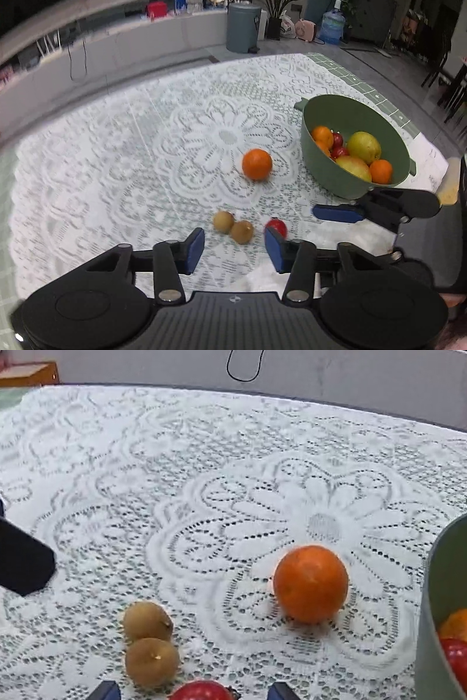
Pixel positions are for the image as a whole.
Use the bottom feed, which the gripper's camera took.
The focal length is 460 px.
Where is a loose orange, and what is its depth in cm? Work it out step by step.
Location: (310, 584)
Endpoints: (298, 547), (323, 623)
Apparent span = sqrt((323 - 298)^2 + (623 - 547)^2) = 80 px
Actual span ≈ 4.5 cm
Depth = focal length * actual span / apparent span = 460 * 4.5 / 80 = 25.9 cm
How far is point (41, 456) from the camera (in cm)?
45.2
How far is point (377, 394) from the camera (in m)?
1.485
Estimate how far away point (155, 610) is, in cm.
24.9
